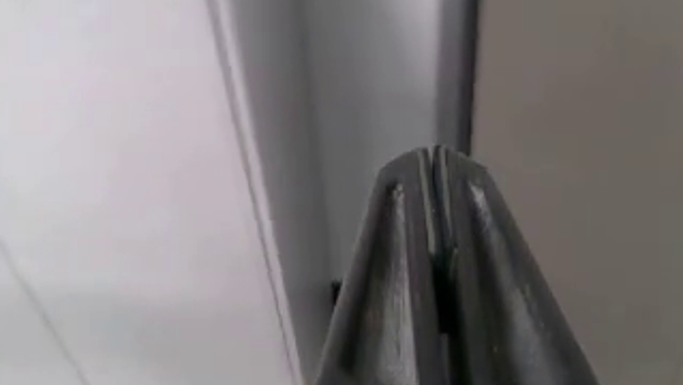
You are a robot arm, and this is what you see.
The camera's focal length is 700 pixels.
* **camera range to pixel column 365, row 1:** 94.9 centimetres
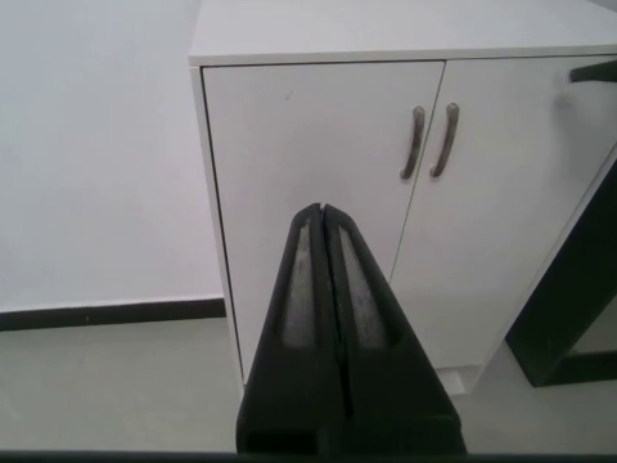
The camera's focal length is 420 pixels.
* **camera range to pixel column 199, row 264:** 108.3 centimetres
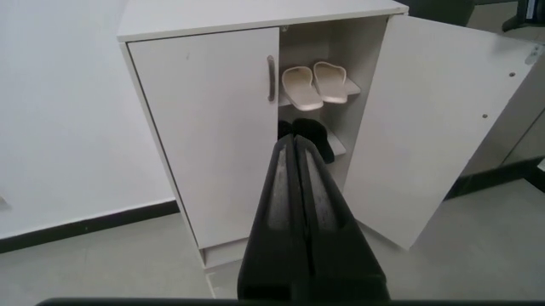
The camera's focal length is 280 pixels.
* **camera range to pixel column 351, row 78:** 84.3 centimetres
